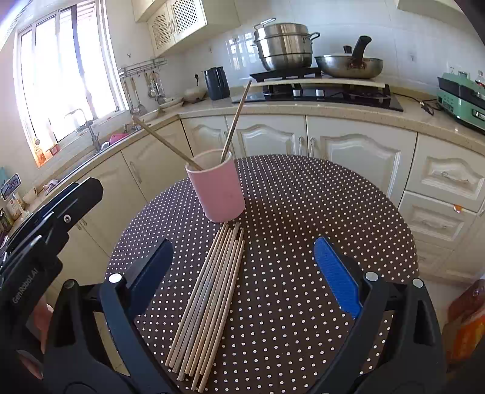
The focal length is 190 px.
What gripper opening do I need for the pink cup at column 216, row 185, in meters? 0.076
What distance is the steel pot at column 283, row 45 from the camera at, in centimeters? 65.1
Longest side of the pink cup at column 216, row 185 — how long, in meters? 0.134
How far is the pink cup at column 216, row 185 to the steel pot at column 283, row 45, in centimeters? 75.6
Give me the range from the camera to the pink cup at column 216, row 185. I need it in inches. 11.5
